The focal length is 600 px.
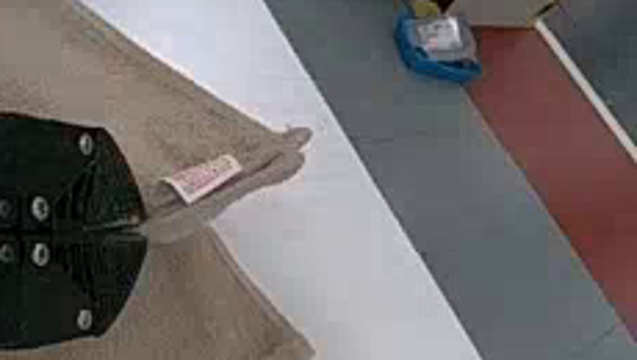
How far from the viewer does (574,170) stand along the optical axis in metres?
2.302

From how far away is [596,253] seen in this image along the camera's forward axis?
2.051m

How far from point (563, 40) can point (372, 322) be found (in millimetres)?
2959

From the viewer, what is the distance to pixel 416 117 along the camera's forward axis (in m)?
1.995

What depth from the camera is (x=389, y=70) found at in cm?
207.7

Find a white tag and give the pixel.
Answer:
(200,178)

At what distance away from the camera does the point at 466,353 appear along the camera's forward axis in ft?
1.377

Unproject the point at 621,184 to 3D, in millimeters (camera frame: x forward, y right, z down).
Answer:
(2440, 1260, 18)

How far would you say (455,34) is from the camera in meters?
2.146

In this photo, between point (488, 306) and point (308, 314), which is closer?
point (308, 314)

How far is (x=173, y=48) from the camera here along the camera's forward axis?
0.458 metres

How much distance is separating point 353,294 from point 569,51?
9.557 ft

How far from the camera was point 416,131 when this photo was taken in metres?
1.948

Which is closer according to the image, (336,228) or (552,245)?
(336,228)

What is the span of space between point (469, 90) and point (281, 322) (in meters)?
2.044

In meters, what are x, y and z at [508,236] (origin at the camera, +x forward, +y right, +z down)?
(1.863, 0.599, 0.180)

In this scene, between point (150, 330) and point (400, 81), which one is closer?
point (150, 330)

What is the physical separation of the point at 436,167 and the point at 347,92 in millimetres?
362
